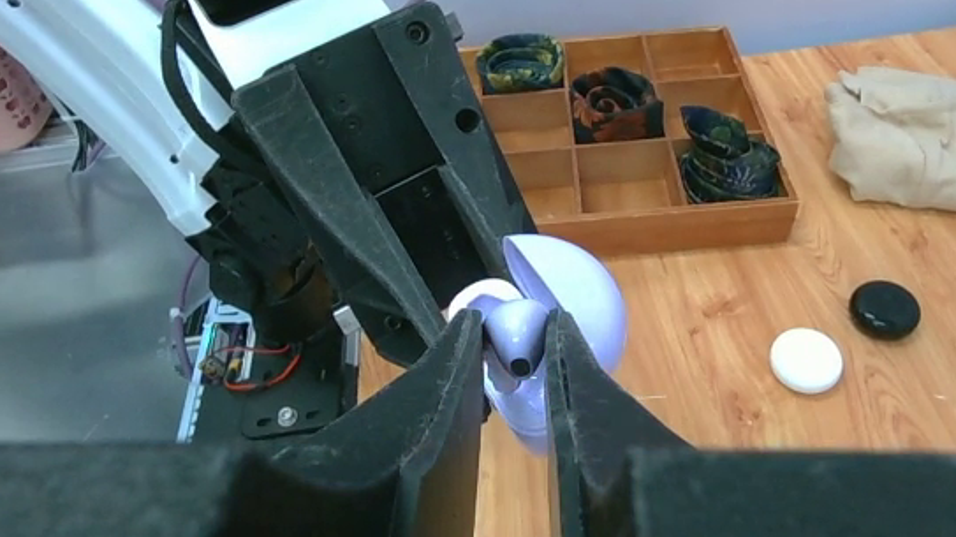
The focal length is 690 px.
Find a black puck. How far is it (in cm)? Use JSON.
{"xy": [886, 312], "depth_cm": 50.0}
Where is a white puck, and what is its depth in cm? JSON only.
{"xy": [807, 361], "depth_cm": 47.9}
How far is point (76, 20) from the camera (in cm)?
32.9
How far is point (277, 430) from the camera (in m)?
0.480
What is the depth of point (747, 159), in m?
0.548
